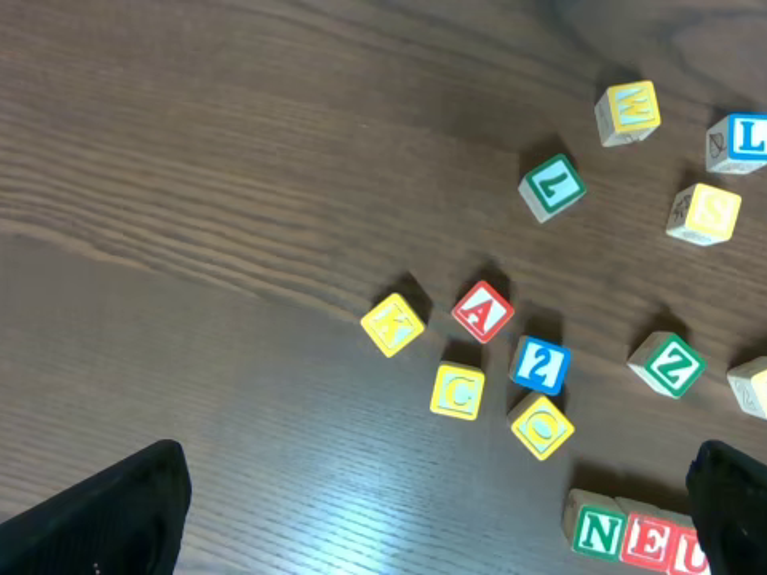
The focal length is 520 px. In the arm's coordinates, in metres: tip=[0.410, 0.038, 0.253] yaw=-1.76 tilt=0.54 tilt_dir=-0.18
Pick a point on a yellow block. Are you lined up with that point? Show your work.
Yellow block: pixel (459, 380)
Spot straight below the gripper: (433, 370)
Error right in the picture ~ 0.016 m
Error up in the picture ~ -0.004 m
Picture right, in the arm's axes = (cos(yaw), sin(yaw)) = (cos(-1.76), sin(-1.76)) = (-0.188, -0.982)
Picture up, in the arm's axes = (-sin(yaw), cos(yaw)) = (0.982, -0.188)
Move = error right * picture right + error up * picture up = 0.016 * (-0.188, -0.982) + (-0.004) * (0.982, -0.188) = (-0.007, -0.015) m
Target = tip + move = (0.410, 0.038) + (-0.007, -0.015) = (0.403, 0.023) m
Distance to move = sqrt((-0.007)**2 + (-0.015)**2) = 0.017 m
Lined up (within 0.02 m)? 0.017 < 0.02, so yes
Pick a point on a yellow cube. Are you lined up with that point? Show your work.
Yellow cube: pixel (392, 325)
Spot straight below the gripper: (433, 370)
Error right in the picture ~ -0.026 m
Error up in the picture ~ 0.031 m
Picture right, in the arm's axes = (cos(yaw), sin(yaw)) = (cos(-1.76), sin(-1.76)) = (-0.188, -0.982)
Picture up, in the arm's axes = (-sin(yaw), cos(yaw)) = (0.982, -0.188)
Move = error right * picture right + error up * picture up = -0.026 * (-0.188, -0.982) + 0.031 * (0.982, -0.188) = (0.035, 0.020) m
Target = tip + move = (0.410, 0.038) + (0.035, 0.020) = (0.445, 0.058) m
Distance to move = sqrt(0.035**2 + 0.020**2) = 0.040 m
Lined up (within 0.02 m)? 0.040 >= 0.02, so no
